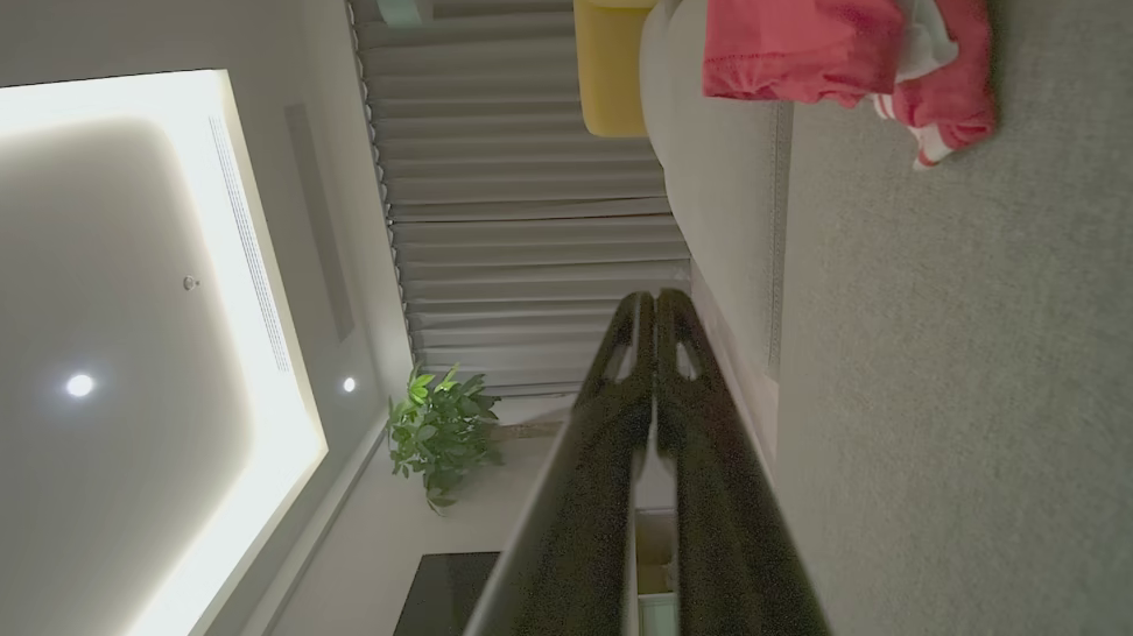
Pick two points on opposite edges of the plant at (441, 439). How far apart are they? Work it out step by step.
Actual size: about 59.1 cm
Edges: (390, 448), (491, 432)
Size in the image = sqrt((491 - 390)^2 + (448 - 432)^2) = 102 px
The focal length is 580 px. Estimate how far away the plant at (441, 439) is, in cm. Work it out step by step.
Depth = focal length * actual size / size in the image = 580 * 59.1 / 102 = 336.1 cm
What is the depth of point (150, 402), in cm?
219.6
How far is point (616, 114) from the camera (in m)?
2.82
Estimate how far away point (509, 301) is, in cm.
403.2
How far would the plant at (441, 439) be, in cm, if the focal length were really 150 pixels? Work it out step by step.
Depth = focal length * actual size / size in the image = 150 * 59.1 / 102 = 86.9 cm
